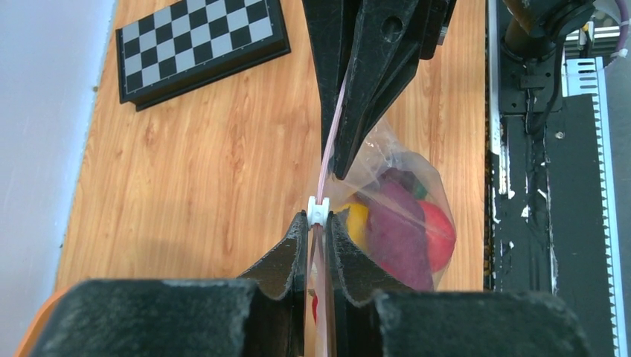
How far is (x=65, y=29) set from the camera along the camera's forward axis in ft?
1.973

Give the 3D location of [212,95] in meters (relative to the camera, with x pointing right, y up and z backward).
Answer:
(-0.189, 0.150, -0.558)

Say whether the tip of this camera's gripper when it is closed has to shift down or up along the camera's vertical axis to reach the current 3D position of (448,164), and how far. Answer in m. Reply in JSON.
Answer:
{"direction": "up", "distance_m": 0.040}

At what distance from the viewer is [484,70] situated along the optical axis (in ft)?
1.447

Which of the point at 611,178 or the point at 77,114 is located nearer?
the point at 611,178

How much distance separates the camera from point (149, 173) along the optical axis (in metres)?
0.564

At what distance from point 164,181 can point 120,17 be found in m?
0.390

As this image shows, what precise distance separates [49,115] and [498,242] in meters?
0.763

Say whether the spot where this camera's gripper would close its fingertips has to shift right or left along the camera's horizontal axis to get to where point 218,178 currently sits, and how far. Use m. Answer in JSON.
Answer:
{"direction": "left", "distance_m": 0.166}

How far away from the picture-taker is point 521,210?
39.6 cm

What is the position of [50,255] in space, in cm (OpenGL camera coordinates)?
(-50.0, -13.7, -58.6)

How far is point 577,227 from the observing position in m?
0.374

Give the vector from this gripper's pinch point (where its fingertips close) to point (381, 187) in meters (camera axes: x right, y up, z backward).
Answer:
(0.042, 0.014, -0.068)

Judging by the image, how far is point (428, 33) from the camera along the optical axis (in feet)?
0.519

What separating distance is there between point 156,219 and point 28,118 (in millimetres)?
285

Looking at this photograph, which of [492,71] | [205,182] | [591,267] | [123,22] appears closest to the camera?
[591,267]

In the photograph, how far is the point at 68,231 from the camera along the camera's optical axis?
0.591 metres

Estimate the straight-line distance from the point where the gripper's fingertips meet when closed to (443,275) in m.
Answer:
0.317

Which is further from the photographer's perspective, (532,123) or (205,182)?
(205,182)

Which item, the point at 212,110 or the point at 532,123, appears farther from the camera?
the point at 212,110

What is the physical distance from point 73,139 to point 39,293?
0.945ft

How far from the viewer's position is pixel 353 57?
5.35 inches

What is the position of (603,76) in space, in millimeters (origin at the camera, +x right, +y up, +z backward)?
(353, 132, -397)

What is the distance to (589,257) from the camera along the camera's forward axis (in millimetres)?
365

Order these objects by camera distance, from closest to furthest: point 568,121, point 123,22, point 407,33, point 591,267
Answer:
point 407,33
point 591,267
point 568,121
point 123,22

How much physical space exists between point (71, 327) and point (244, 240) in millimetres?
473

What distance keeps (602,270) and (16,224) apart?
0.851m
